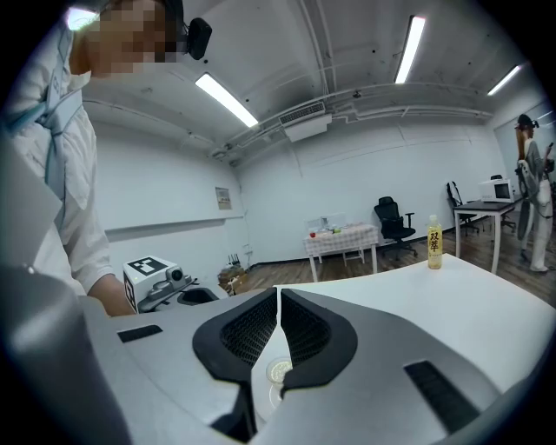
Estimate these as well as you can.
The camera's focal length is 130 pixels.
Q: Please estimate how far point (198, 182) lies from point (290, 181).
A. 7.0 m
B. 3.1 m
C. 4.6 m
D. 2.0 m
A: D.
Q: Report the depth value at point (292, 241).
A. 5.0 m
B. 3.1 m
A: B.
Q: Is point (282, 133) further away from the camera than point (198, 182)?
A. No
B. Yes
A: B.
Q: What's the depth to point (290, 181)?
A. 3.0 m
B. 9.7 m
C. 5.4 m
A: A.
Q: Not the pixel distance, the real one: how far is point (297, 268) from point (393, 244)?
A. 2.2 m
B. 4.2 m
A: A.
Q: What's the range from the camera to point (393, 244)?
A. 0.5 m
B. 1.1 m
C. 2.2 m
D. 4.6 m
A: C.
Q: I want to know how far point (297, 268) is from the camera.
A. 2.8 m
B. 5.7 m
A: A.
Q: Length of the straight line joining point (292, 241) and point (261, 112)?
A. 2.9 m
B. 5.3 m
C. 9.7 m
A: A.
